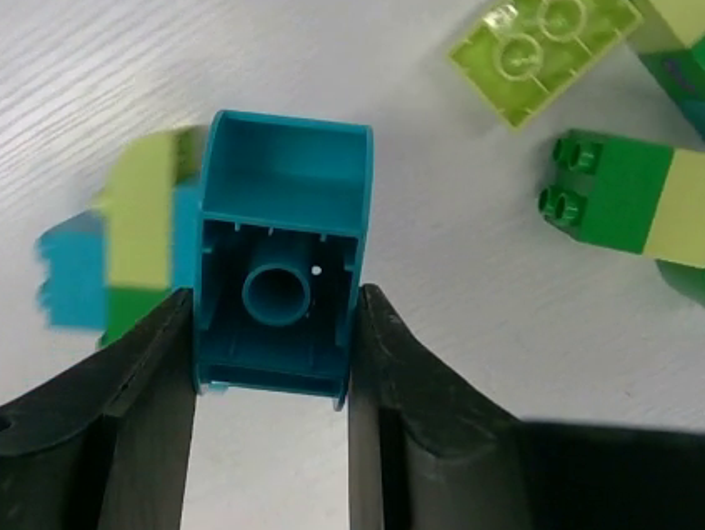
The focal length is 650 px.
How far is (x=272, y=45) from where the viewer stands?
7.99 inches

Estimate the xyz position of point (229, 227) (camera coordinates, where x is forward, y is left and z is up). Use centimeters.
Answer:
(12.9, 2.5, 0.8)

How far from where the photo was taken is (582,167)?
0.628 ft

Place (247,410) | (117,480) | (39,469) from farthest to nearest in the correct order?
1. (247,410)
2. (117,480)
3. (39,469)

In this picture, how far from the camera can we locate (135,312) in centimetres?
19.2

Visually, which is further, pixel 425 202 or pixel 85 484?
pixel 425 202

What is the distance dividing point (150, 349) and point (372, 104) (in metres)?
0.130

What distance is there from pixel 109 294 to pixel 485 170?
0.125 metres

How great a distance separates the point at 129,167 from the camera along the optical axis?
0.592ft

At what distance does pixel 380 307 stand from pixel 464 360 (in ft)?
0.362

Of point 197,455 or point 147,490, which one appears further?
point 197,455

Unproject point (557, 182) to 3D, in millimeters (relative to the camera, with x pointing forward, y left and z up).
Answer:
(215, -65, 27)

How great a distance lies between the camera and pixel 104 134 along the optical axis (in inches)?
8.18

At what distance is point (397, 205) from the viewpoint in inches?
8.58

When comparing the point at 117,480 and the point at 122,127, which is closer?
the point at 117,480

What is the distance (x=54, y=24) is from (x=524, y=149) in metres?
0.158

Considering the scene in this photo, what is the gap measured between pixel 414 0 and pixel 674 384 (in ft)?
0.516

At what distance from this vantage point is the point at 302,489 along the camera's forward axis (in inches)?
9.61

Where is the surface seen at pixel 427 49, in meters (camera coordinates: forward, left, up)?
(0.205, -0.023, 0.068)

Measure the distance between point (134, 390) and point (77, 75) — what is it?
0.152 m

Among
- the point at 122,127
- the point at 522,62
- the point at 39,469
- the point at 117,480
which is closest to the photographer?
the point at 39,469

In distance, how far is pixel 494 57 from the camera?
0.614ft

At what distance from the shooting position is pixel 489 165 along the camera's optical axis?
8.48 inches
